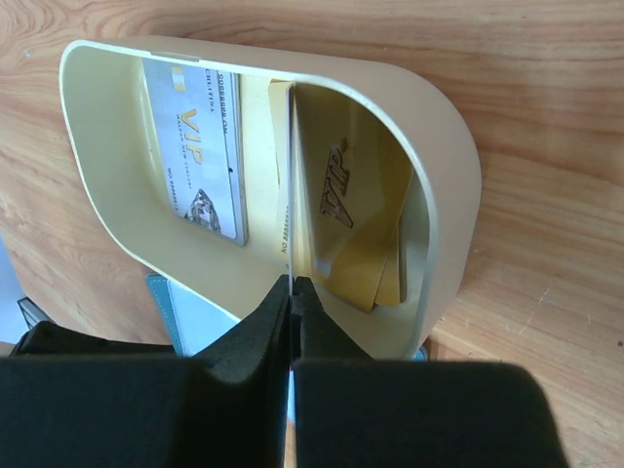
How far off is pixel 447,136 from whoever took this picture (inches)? 4.3
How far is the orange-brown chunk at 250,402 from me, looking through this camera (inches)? No orange-brown chunk in this image
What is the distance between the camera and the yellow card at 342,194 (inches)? 6.0
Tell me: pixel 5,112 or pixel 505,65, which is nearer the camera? pixel 505,65
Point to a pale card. 201,146
